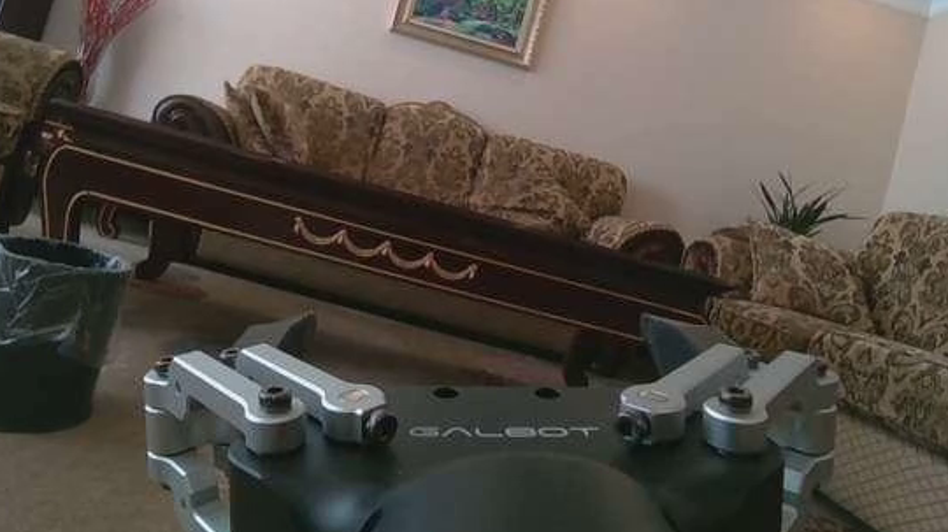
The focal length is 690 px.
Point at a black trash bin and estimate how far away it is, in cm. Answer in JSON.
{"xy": [39, 313], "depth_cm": 103.4}
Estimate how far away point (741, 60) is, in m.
3.88
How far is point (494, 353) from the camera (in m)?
2.66
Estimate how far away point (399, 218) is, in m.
1.66
